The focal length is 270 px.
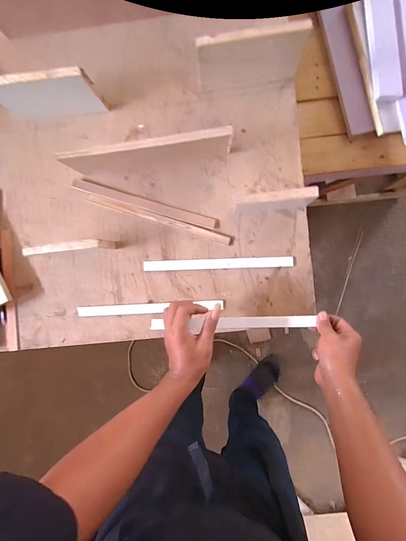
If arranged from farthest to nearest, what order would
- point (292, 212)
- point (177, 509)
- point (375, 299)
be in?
point (375, 299)
point (292, 212)
point (177, 509)

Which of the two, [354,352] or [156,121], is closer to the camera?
[354,352]

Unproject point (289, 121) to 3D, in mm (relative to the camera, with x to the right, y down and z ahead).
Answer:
(175, -303, 554)

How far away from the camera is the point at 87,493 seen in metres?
0.312

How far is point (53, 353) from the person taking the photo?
139.3 centimetres

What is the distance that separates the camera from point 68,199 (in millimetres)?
582

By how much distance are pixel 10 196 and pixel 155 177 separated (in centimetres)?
31.5

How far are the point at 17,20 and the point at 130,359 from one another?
120.4 centimetres

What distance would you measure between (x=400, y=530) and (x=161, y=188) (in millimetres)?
625

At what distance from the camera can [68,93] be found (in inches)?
22.04

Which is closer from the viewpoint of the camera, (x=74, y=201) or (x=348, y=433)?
(x=348, y=433)

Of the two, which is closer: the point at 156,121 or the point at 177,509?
the point at 177,509

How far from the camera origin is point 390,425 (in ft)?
4.014

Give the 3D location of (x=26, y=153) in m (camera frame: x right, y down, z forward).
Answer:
(-0.377, -0.249, 0.583)

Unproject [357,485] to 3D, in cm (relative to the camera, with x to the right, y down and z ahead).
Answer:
(20.4, 28.3, 36.0)

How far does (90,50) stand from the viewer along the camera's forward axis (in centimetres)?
55.0

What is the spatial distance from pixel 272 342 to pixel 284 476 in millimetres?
666

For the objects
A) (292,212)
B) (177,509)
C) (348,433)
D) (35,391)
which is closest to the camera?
(348,433)

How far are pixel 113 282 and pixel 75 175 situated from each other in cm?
23.9

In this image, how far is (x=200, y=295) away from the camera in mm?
580

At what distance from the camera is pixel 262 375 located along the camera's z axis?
127.8cm

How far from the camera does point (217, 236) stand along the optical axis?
56.9 centimetres

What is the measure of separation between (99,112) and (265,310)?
54.8 centimetres
